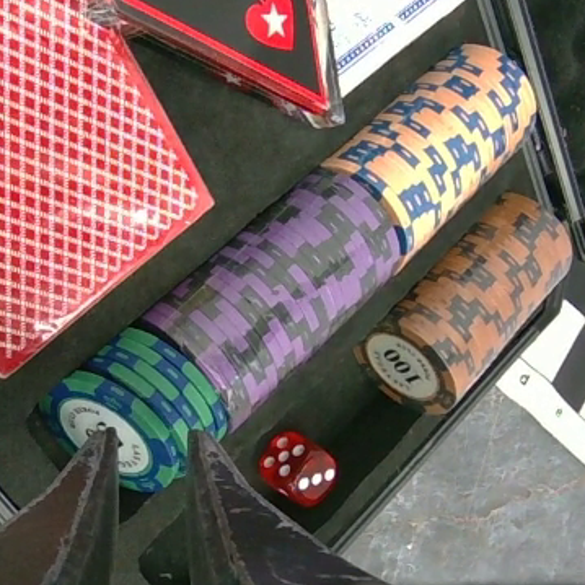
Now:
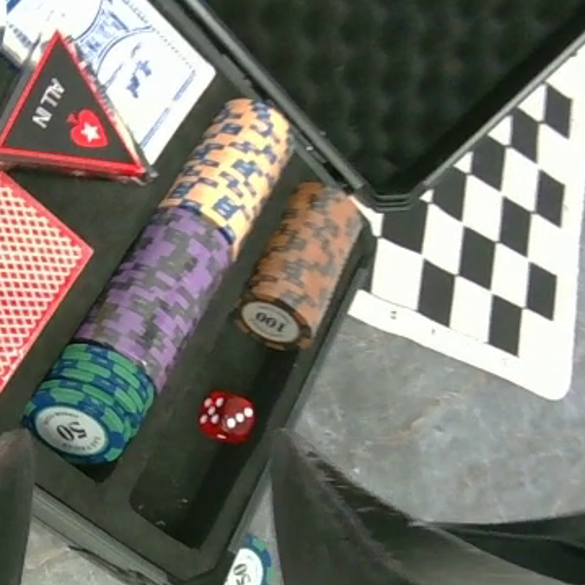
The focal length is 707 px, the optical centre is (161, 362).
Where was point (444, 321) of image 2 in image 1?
[575, 404]
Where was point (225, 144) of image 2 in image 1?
[446, 106]
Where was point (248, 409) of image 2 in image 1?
[330, 471]
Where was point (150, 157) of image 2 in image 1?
[343, 90]
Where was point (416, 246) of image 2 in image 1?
[584, 306]
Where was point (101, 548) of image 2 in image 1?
out of view
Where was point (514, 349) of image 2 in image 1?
out of view
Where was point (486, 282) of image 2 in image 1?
out of view
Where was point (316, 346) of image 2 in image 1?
[447, 416]
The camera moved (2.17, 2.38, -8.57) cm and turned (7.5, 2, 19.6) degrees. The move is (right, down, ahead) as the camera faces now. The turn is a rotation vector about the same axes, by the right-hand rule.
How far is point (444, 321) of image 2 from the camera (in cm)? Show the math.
Same point in image 1: (575, 404)
Lens distortion: small
Without the rotation = (575, 404) rotated by (-7.5, -2, -19.6) degrees = (550, 358)
Disparity in x = 550 - 444 = 106 px
Pixels from centre = 550 - 161 = 389 px
Depth = (focal length * move right - pixels from centre * move ahead) / disparity = (707 * 2.17 - 389 * (-8.57)) / 106 = (1534.19 - (-3333.73)) / 106 = 4867.92 / 106 = 45.9 cm
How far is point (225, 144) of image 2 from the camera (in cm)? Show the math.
Same point in image 1: (446, 106)
Lens distortion: small
Without the rotation = (446, 106) rotated by (-7.5, -2, -19.6) degrees = (325, 136)
Disparity in x = 325 - 225 = 100 px
Pixels from centre = 325 - 161 = 164 px
Depth = (focal length * move right - pixels from centre * move ahead) / disparity = (707 * 2.17 - 164 * (-8.57)) / 100 = (1534.19 - (-1405.48)) / 100 = 2939.67 / 100 = 29.4 cm
